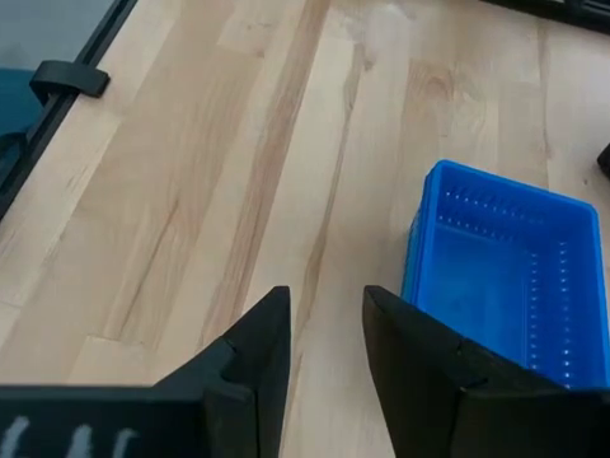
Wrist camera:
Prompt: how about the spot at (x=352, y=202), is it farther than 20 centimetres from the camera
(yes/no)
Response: yes

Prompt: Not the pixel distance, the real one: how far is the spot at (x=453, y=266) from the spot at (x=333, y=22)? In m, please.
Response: 0.278 metres

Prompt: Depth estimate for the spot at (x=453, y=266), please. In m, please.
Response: 0.321 metres

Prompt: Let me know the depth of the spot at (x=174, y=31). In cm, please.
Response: 38.8 centimetres

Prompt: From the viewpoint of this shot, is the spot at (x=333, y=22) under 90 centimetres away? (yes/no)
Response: yes

